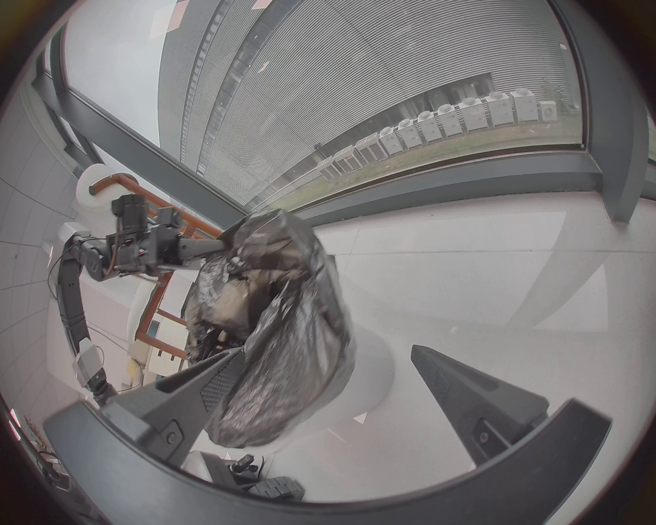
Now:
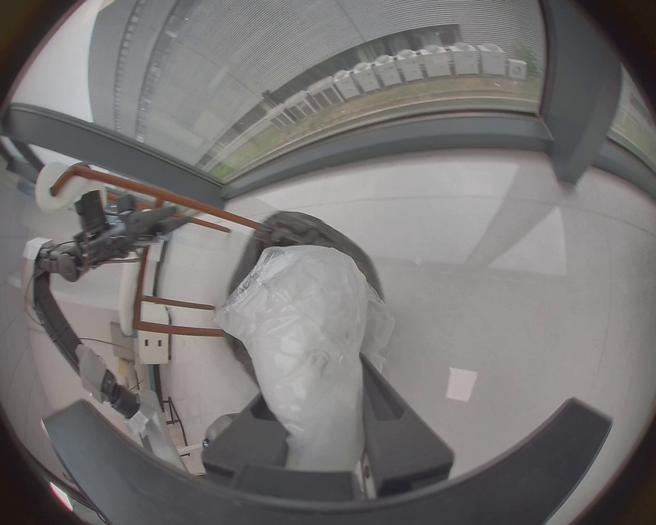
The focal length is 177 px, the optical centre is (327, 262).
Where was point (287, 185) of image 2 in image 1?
[319, 231]
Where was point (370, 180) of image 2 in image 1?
[403, 232]
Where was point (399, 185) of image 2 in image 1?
[436, 237]
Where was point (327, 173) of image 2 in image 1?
[359, 222]
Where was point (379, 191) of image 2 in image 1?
[413, 243]
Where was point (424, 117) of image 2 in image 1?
[462, 161]
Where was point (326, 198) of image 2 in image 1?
[355, 248]
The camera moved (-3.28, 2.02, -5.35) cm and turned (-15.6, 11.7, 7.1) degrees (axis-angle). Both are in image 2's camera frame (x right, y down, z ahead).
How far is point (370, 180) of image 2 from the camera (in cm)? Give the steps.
Match in image 1: (403, 232)
Lens distortion: small
Corrected for the turn = (403, 232) rotated by (15.6, -11.7, -7.1) degrees = (361, 175)
Parallax in x = 361 - 370 = -9 px, too small to triangulate
Depth: about 46.6 cm
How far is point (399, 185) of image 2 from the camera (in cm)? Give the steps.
Match in image 1: (436, 237)
Lens distortion: too large to triangulate
Depth: about 41.6 cm
